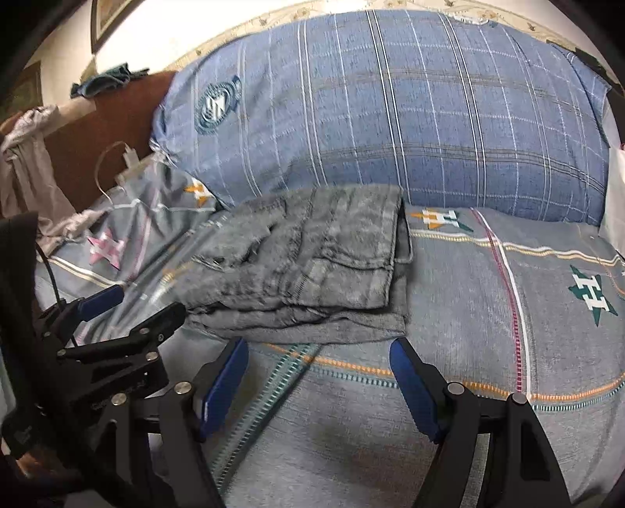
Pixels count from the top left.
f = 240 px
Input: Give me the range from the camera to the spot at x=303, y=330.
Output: 20.1 centimeters
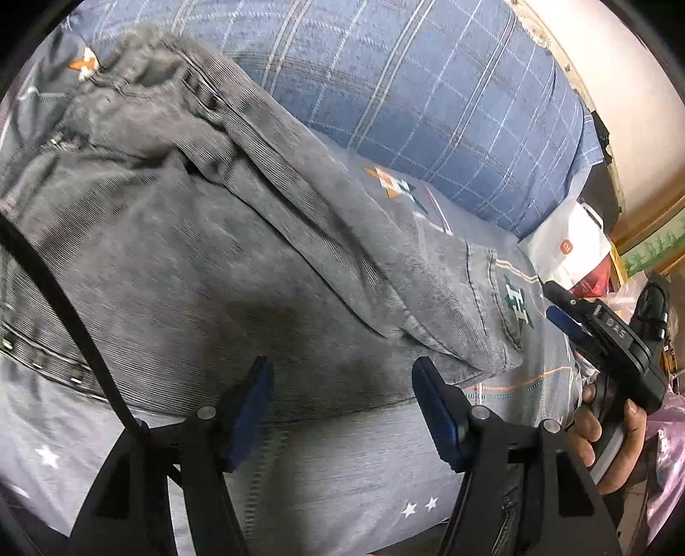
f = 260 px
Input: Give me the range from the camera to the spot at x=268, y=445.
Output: 12.7 centimeters
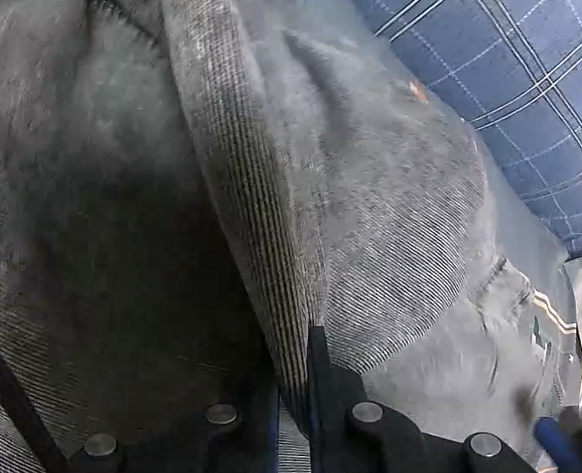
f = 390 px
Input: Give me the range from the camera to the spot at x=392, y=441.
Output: 6.8 centimeters
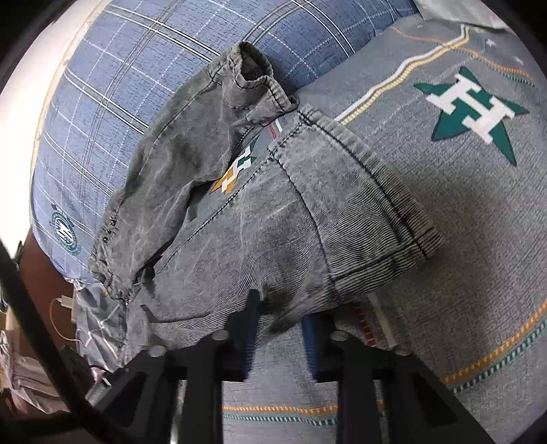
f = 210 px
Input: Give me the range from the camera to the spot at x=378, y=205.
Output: 10.6 centimeters
